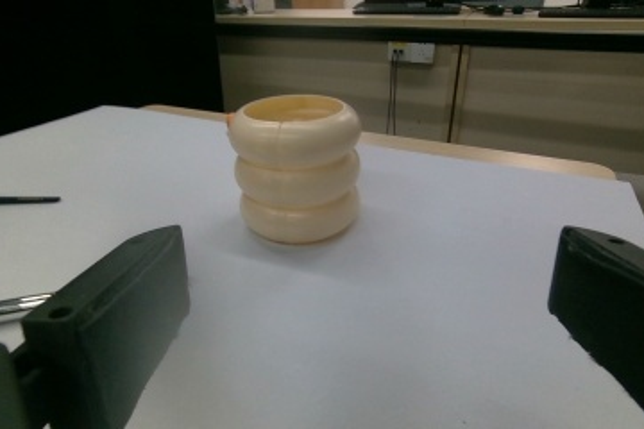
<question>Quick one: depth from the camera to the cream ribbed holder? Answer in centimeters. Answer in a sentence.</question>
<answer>The cream ribbed holder appears at a camera distance of 26.5 centimetres.</answer>
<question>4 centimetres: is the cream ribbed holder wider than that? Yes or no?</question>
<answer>Yes.</answer>
